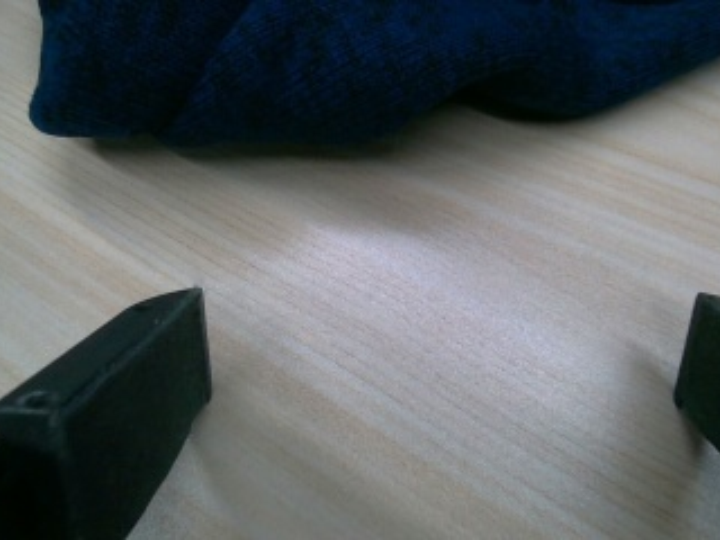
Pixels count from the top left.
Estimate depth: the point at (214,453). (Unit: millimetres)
approx. 96 millimetres
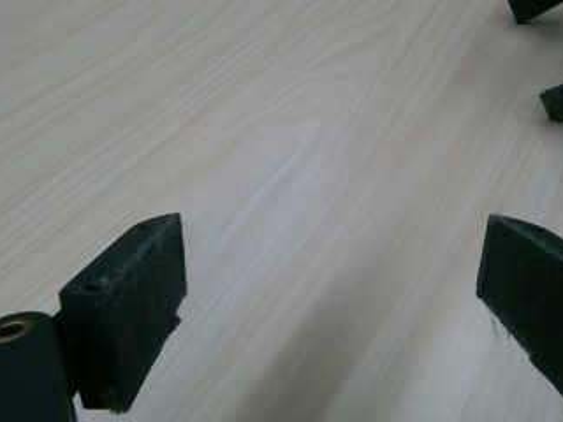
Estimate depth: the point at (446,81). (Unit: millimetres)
approx. 234 millimetres
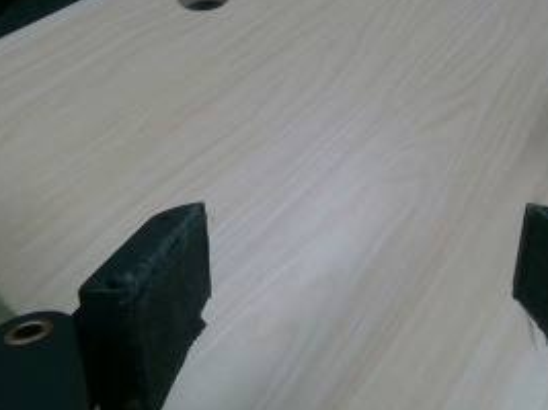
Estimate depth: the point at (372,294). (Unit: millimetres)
approx. 259 millimetres
